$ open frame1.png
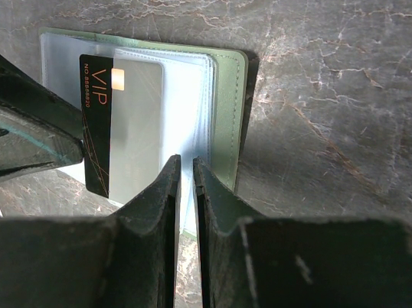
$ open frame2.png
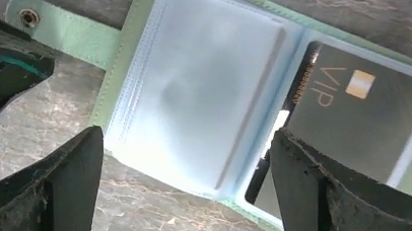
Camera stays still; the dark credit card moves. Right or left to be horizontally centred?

left

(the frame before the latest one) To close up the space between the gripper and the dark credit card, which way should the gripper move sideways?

left

